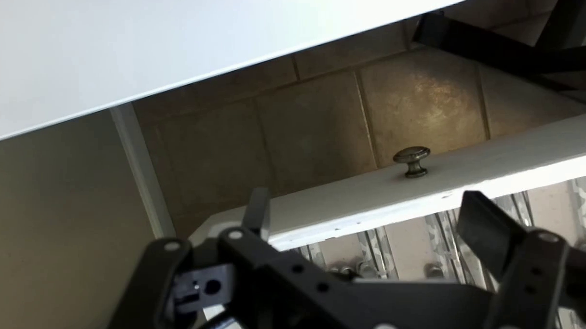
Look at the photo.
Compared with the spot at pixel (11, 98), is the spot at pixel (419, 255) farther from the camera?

yes

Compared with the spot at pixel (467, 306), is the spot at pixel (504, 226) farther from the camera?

yes

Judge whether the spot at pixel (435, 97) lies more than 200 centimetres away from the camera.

no

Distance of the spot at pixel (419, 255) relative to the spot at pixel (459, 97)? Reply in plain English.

I get 75.2 centimetres.

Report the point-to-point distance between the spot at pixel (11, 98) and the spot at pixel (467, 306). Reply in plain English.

33.1 centimetres

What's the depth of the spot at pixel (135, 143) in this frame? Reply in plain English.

About 104.6 centimetres from the camera.

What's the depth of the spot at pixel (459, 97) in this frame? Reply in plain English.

Estimated at 94.6 centimetres.

